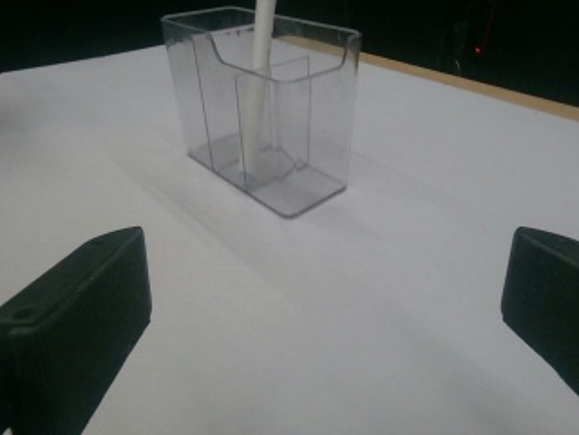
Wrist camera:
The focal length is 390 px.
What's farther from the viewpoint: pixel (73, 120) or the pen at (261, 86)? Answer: Pixel (73, 120).
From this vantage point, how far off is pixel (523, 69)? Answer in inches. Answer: Approximately 68.8 inches.
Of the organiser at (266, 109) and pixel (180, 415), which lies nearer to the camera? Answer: Pixel (180, 415).
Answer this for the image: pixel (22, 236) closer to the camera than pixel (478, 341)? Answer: No.
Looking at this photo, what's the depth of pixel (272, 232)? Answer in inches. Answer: Approximately 9.4 inches.
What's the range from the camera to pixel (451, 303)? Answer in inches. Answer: Approximately 7.6 inches.
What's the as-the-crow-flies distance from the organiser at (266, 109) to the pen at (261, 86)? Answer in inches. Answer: Approximately 0.5 inches.
